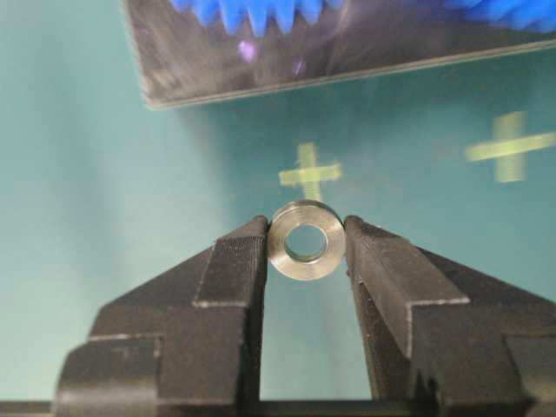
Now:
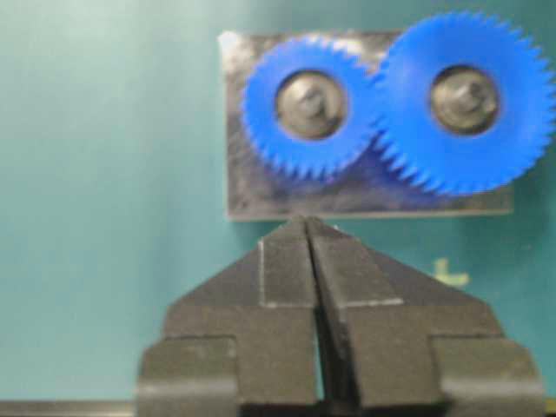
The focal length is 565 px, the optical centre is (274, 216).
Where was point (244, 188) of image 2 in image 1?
[167, 54]
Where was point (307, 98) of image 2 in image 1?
out of view
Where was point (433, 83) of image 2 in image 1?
out of view
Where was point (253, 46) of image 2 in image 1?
out of view
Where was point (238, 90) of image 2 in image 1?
out of view
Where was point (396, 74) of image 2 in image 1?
out of view
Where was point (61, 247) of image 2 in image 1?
out of view
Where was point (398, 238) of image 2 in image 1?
[435, 92]
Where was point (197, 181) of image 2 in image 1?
[98, 42]
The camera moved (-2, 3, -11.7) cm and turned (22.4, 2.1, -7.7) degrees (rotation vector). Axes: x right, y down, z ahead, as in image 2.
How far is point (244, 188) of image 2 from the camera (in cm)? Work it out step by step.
In image 1: (167, 54)
Lens distortion: small
With the camera's turn undone = (167, 54) rotated by (-22.4, -2.1, 7.7) degrees = (157, 265)
Disparity in x = 157 − 244 = -87 px
Pixels from centre = 157 − 274 = -117 px
Depth = (focal length × move right − pixels from centre × move ahead) / disparity = (565 × (-2) − (-117) × (-11.7)) / (-87) = (-1130 − 1368.9) / (-87) = -2498.9 / (-87) = 28.7 cm
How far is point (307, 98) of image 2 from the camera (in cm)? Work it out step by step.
In image 1: out of view, so can't triangulate
Depth by eye ≈ 24.8 cm
